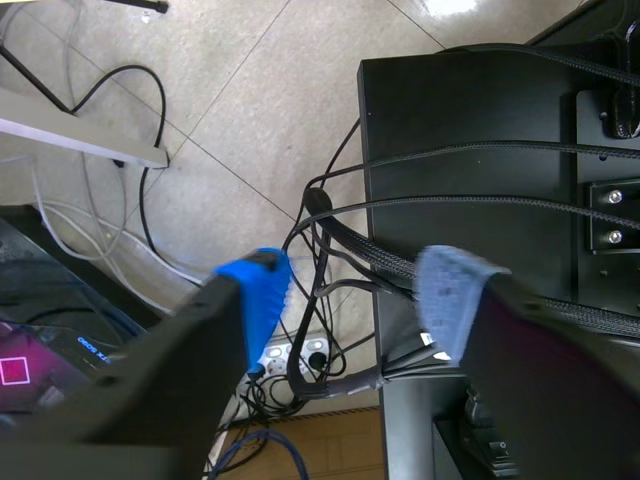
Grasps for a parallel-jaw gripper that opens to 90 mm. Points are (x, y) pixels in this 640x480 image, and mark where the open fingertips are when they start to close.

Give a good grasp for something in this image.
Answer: [[474, 218], [476, 176]]

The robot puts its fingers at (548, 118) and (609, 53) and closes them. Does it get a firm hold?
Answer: Yes

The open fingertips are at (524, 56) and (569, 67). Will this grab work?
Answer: No

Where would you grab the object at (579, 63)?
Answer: [[530, 81], [563, 42]]

